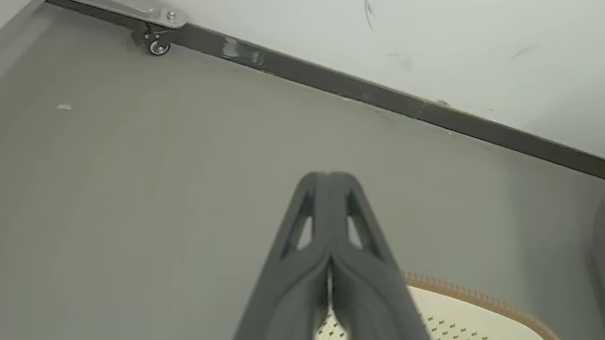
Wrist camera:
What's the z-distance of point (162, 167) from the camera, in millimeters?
699 mm
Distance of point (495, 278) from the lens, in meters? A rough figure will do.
0.72 m
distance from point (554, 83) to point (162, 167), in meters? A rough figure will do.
0.68 m
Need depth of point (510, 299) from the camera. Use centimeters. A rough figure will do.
70 cm
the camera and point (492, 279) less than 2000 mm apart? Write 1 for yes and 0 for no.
1
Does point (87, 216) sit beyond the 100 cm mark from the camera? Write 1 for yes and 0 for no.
0
